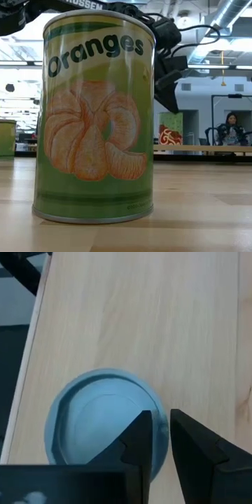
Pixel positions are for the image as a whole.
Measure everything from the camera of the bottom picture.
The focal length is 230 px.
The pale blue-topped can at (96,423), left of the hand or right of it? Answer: Pretty sure it's left.
